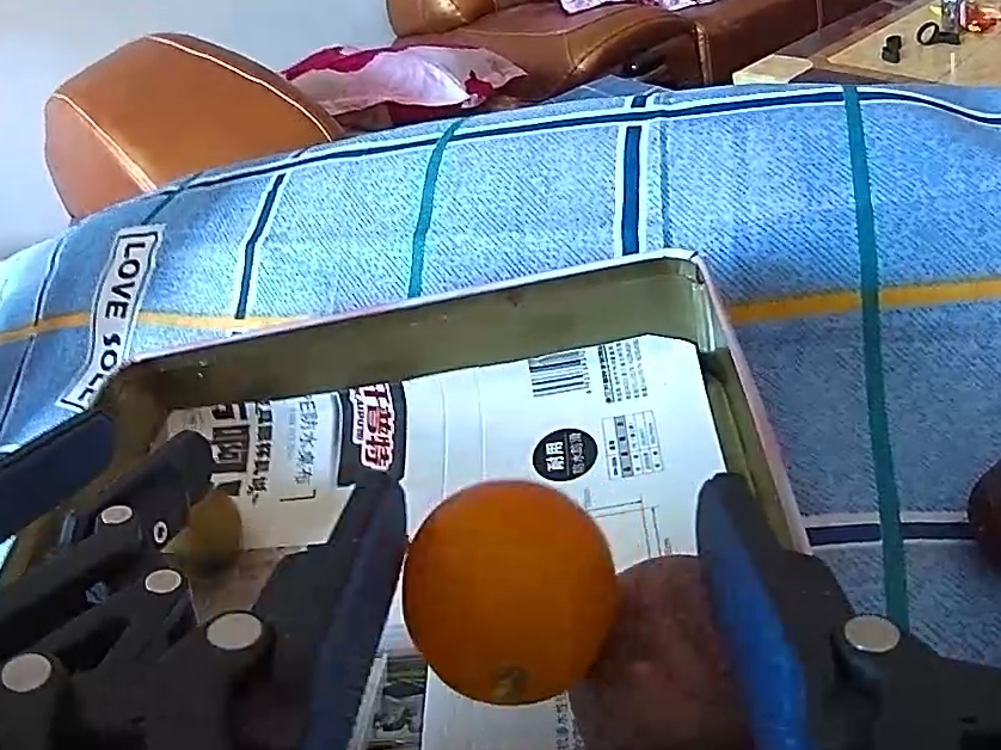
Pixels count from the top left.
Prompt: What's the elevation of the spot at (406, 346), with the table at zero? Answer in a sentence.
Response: Its height is 26 millimeters.

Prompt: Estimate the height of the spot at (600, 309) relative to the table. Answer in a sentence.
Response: Its height is 28 millimeters.

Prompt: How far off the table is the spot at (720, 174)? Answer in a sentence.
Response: Its height is 41 millimeters.

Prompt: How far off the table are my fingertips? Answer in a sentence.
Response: The tips are 54 millimeters up.

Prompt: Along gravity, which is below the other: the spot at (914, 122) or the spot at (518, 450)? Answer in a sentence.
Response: The spot at (518, 450) is lower.

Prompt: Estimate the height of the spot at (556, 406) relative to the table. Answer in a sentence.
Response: Its height is 0 millimeters.

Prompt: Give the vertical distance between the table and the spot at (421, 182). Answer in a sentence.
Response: It's 44 millimeters up.

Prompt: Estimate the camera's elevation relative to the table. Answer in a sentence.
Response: The camera is at 157 millimeters.

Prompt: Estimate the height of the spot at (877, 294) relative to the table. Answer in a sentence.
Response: It's 18 millimeters up.

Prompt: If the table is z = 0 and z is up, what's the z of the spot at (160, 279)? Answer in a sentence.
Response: It's 29 millimeters up.

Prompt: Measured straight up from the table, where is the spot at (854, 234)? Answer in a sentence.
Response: Its height is 30 millimeters.

